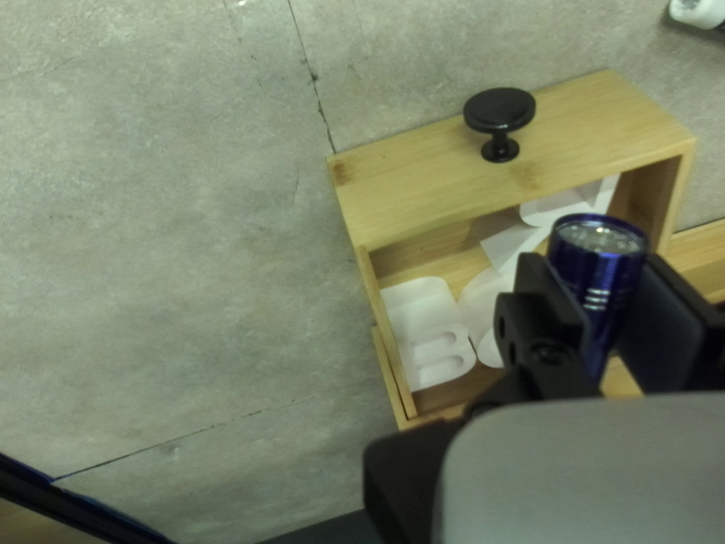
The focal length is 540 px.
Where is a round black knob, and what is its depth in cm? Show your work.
Pixel: (501, 108)
Edge pixels: (483, 132), (535, 106)
Apparent size = sqrt((535 - 483)**2 + (132 - 106)**2) = 58 px
True size ~ 2.5 cm
Depth = focal length * true size / apparent size = 540 * 2.5 / 58 = 23.3 cm
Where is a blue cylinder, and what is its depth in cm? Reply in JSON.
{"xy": [598, 244], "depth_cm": 15.1}
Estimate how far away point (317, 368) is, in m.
0.420
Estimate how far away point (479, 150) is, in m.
0.250
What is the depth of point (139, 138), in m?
0.245
